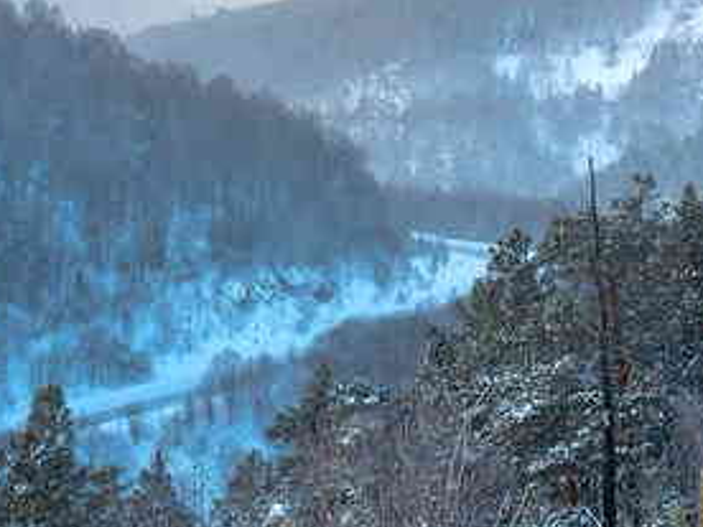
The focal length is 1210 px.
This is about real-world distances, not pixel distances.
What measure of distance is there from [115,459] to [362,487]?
50.5 meters

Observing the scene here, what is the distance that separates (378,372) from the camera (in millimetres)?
64764

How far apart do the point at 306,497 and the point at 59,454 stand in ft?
18.8

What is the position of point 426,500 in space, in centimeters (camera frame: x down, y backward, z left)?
(278, -1436, -86)

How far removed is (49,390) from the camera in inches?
849

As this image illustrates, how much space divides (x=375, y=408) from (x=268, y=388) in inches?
1981

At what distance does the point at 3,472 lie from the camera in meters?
22.1

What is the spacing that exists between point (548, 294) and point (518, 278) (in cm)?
268

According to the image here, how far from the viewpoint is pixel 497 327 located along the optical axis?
25.5 metres

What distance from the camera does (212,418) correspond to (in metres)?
73.0

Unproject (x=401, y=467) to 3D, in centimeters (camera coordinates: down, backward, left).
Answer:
(294, -1766, -70)

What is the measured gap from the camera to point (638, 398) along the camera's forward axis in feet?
70.6

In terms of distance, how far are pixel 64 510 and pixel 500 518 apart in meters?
8.79

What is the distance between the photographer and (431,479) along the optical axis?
49.7ft

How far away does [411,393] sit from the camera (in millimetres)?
30458

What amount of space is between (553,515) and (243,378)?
207 feet

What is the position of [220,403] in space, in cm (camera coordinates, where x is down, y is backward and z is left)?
(884, -7646, 839)

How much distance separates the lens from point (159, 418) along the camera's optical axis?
74.4 meters
